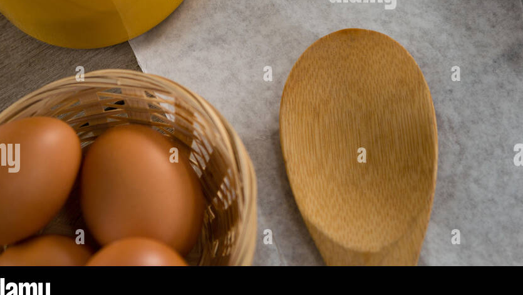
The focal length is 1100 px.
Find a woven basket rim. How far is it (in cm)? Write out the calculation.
Pixel: (180, 95)
Edge pixels: (63, 78), (256, 188)
Apparent span = sqrt((256 - 63)^2 + (188 - 78)^2) = 222 px
Physical span: about 7.8 cm
Distance from the camera = focal length * physical span / apparent span = 1100 * 7.8 / 222 = 38.6 cm
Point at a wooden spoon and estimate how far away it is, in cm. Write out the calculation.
Pixel: (361, 147)
Edge pixels: (346, 30), (374, 263)
Apparent span = sqrt((374 - 346)^2 + (263 - 30)^2) = 235 px
Physical span: about 9.1 cm
Distance from the camera = focal length * physical span / apparent span = 1100 * 9.1 / 235 = 42.6 cm
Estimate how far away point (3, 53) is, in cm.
45.3
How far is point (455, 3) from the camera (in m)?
0.459
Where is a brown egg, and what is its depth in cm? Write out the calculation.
Pixel: (140, 189)
Edge pixels: (88, 149), (197, 235)
Apparent span = sqrt((197 - 88)^2 + (235 - 149)^2) = 139 px
Physical span: about 4.8 cm
Distance from the camera = focal length * physical span / apparent span = 1100 * 4.8 / 139 = 38.0 cm
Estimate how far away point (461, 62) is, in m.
0.448
